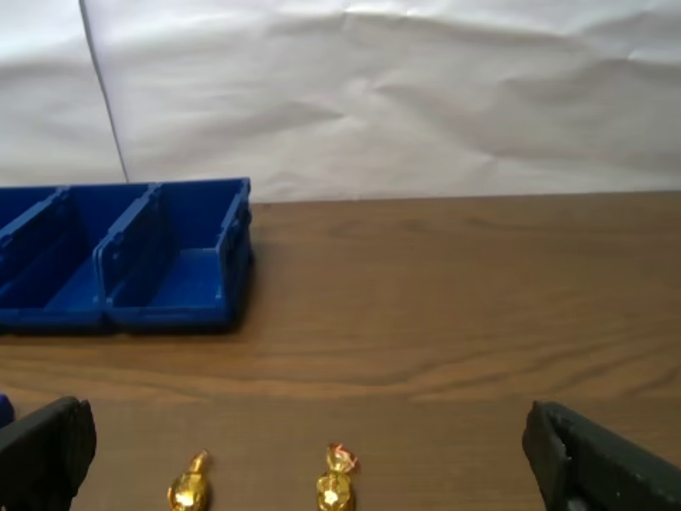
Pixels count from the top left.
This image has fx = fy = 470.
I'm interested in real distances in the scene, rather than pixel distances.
distance pixel (511, 477) to pixel (20, 233) - 0.416 meters.
estimated depth of pixel (20, 233) - 0.382 meters.
pixel (61, 261) range from camera - 0.443 meters.
distance from camera to pixel (609, 312) - 0.405 meters.
viewer distance to pixel (101, 327) - 0.375 meters.
pixel (342, 295) camera depth - 0.433 meters.
pixel (219, 75)-pixel (511, 477) closer to camera - Pixel (511, 477).
